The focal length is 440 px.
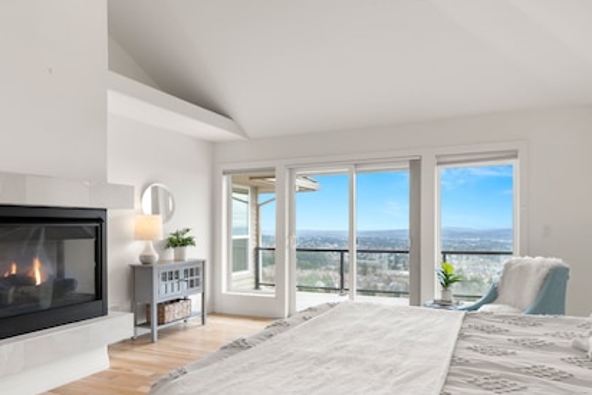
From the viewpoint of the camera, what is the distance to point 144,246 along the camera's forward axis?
494 cm

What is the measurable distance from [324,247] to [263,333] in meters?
3.82

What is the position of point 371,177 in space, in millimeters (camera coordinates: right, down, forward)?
(923, -233, 5209)

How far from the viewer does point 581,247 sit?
12.8ft

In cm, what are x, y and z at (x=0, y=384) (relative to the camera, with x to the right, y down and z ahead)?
(-189, 121, 294)

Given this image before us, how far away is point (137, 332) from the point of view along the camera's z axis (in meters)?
4.59

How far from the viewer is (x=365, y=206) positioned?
5.25m

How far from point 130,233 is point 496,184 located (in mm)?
3932

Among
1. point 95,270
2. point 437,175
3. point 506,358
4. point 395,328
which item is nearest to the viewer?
point 506,358

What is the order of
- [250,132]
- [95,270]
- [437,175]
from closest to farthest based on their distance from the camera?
[95,270] → [437,175] → [250,132]

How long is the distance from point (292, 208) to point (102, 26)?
9.21 ft

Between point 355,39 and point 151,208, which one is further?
point 151,208

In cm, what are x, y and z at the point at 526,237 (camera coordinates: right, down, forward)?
(233, 40, 415)

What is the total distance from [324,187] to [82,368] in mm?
3252

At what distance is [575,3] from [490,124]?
182 centimetres

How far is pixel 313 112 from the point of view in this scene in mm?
5043

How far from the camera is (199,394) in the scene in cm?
118

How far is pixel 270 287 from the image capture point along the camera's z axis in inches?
239

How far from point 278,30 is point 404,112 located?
1545 millimetres

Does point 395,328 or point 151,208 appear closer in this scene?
point 395,328

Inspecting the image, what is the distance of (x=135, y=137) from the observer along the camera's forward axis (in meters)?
4.96

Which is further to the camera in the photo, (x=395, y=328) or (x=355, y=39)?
(x=355, y=39)

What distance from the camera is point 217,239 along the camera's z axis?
19.6 ft
